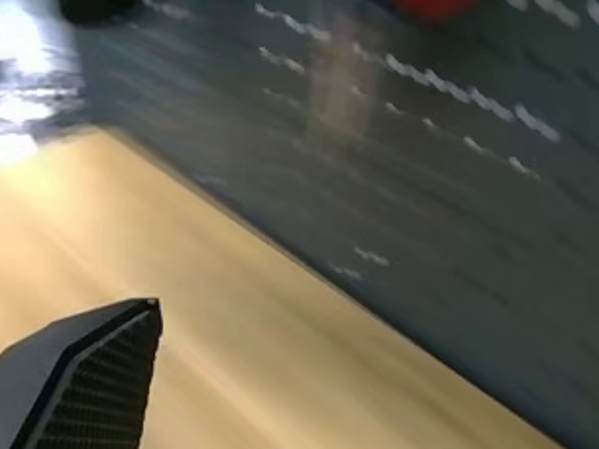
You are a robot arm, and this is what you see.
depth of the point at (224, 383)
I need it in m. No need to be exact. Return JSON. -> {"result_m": 0.41}
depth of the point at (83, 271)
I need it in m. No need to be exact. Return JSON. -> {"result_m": 0.50}
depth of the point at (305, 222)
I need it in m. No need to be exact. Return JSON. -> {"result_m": 0.46}
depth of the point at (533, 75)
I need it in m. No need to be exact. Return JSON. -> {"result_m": 0.28}
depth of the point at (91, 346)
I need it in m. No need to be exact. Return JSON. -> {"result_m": 0.08}
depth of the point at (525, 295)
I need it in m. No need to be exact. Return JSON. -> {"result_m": 0.34}
